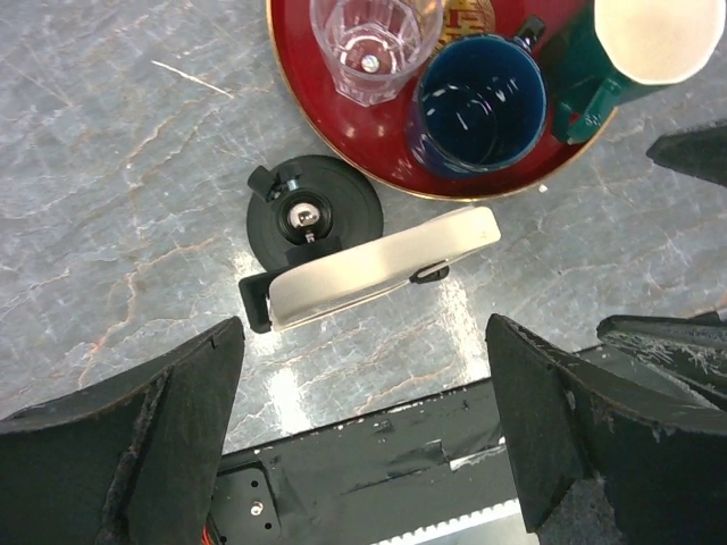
<question>Compute the depth of the spot at pixel (361, 433) in camera coordinates. In mm, please.</question>
<answer>approx. 392 millimeters</answer>
<question>What's the range from the camera to the spot at pixel (135, 42)? In mm, please.</question>
<answer>approx. 355 millimeters</answer>
<question>Next: the spot at pixel (410, 379) or the spot at pixel (625, 27), which is closer to the camera?</question>
<answer>the spot at pixel (625, 27)</answer>
